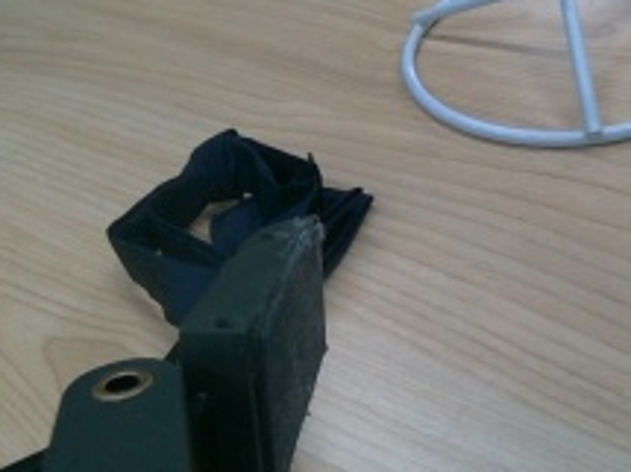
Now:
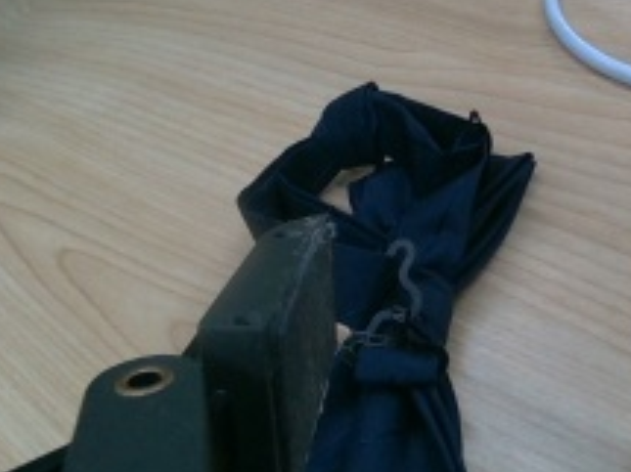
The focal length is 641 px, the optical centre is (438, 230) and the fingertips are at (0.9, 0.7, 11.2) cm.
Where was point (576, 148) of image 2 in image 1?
[411, 184]
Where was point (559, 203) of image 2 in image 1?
[390, 230]
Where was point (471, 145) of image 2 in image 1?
[305, 181]
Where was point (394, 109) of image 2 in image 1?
[248, 152]
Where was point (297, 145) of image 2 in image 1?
[168, 183]
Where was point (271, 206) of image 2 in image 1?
[141, 236]
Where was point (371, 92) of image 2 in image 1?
[230, 137]
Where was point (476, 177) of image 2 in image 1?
[305, 208]
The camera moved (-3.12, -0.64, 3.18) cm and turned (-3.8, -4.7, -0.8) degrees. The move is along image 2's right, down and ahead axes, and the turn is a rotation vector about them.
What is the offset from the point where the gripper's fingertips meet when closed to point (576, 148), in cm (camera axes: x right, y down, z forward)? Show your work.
In image 1: (411, 184)
Lens distortion: small
With the camera's turn undone = (411, 184) rotated by (3.8, 4.7, 0.8) degrees = (465, 141)
Shift in x = 465 - 576 = -111 px
Pixels from centre = 465 - 438 = 27 px
Depth = (focal length × move right - pixels from centre × move ahead) / shift = (641 × (-3.12) - 27 × 3.18) / (-111) = (-1999.92 - 85.86) / (-111) = -2085.78 / (-111) = 18.8 cm
Right of the camera = (x - centre x) × depth / focal length = (576 - 438) × 18.8 / 641 = 4.0 cm
Down from the camera = (y - centre y) × depth / focal length = (148 - 230) × 18.8 / 641 = -2.4 cm
Offset = (right, down, depth) - fingertips = (4.0, -2.4, 18.8) - (0.9, 0.7, 11.2) = (3.1, -3.1, 7.6) cm
If I closed now, would that point be between the fingertips? no
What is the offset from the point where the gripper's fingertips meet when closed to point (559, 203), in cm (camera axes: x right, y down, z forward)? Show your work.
In image 1: (390, 230)
Lens distortion: small
With the camera's turn undone = (390, 230) rotated by (3.8, 4.7, 0.8) degrees = (443, 187)
Shift in x = 443 - 559 = -116 px
Pixels from centre = 443 - 438 = 5 px
Depth = (focal length × move right - pixels from centre × move ahead) / shift = (641 × (-3.12) - 5 × 3.18) / (-116) = (-1999.92 - 15.9) / (-116) = -2015.82 / (-116) = 17.4 cm
Right of the camera = (x - centre x) × depth / focal length = (559 - 438) × 17.4 / 641 = 3.3 cm
Down from the camera = (y - centre y) × depth / focal length = (203 - 230) × 17.4 / 641 = -0.7 cm
Offset = (right, down, depth) - fingertips = (3.3, -0.7, 17.4) - (0.9, 0.7, 11.2) = (2.4, -1.4, 6.2) cm
If I closed now, would that point be between the fingertips? no
